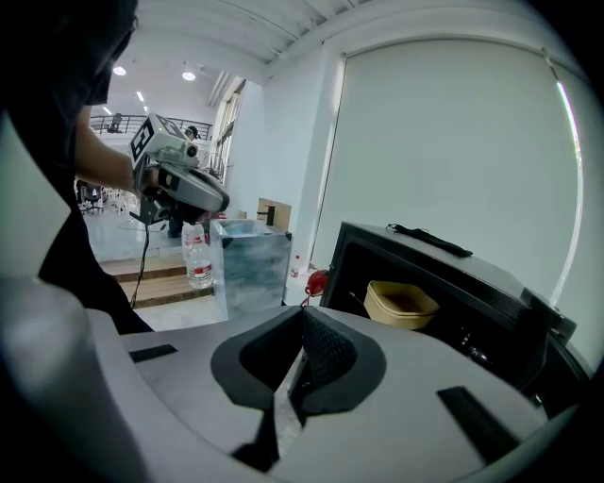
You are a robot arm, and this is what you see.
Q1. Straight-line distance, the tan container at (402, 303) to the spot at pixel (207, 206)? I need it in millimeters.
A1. 457 mm

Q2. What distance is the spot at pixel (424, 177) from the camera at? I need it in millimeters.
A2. 647 mm

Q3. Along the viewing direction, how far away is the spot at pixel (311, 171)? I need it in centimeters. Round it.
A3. 104 cm

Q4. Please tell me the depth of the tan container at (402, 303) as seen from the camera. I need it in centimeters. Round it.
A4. 30 cm

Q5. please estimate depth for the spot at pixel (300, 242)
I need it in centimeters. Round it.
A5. 121 cm

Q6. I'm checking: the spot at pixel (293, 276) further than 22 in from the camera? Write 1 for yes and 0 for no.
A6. 1

